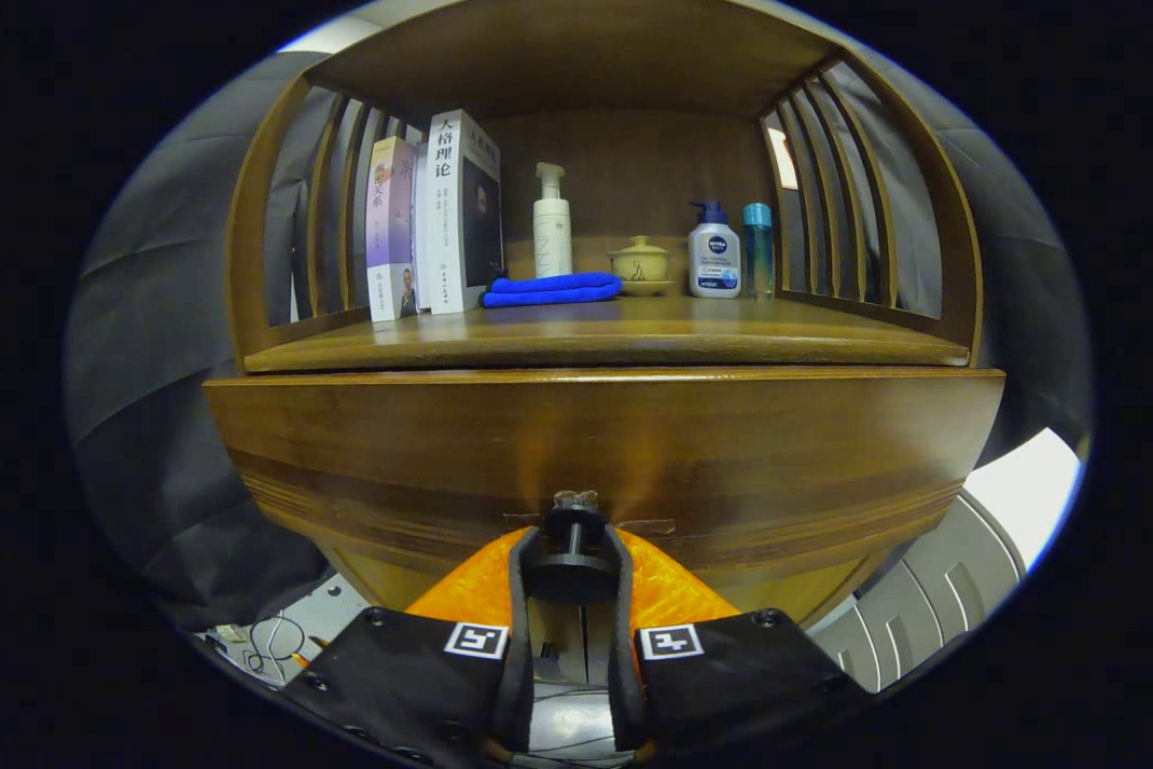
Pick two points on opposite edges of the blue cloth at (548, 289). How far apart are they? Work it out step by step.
Physical span ≈ 13.7 cm
Opposite edges: (483, 294), (621, 285)
Span in pixels = sqrt((621 - 483)^2 + (294 - 285)^2) = 138 px
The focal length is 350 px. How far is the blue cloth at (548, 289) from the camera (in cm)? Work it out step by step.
Depth = focal length * physical span / span in pixels = 350 * 13.7 / 138 = 34.7 cm
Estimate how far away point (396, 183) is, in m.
0.262
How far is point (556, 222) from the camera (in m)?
0.358
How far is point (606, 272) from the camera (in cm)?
46.7
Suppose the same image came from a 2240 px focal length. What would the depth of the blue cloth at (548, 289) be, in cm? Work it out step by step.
Depth = focal length * physical span / span in pixels = 2240 * 13.7 / 138 = 222.4 cm
